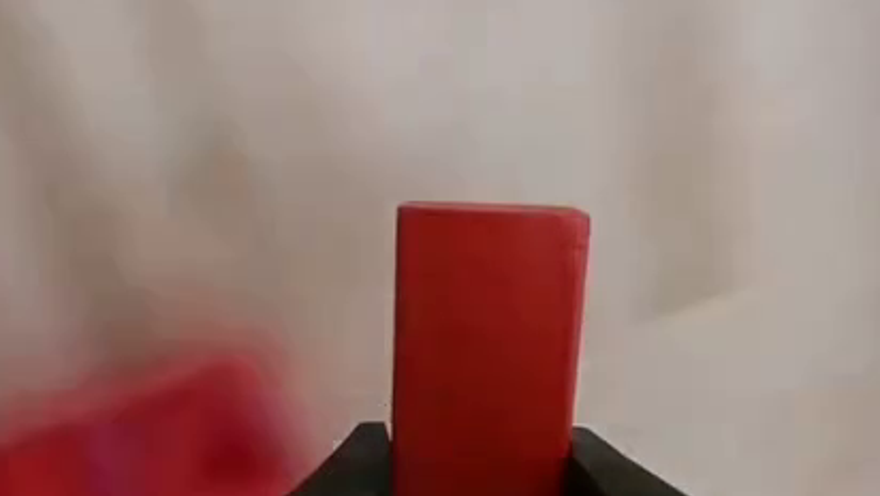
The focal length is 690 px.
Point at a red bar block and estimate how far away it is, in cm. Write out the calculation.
Location: (488, 257)
Endpoints: (395, 452), (565, 460)
Size in pixels = sqrt((565 - 395)**2 + (460 - 452)**2) = 170 px
True size ~ 2.3 cm
Depth = focal length * true size / size in pixels = 690 * 2.3 / 170 = 9.3 cm
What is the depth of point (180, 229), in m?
0.25
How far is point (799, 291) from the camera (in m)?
0.30
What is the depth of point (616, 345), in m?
0.29
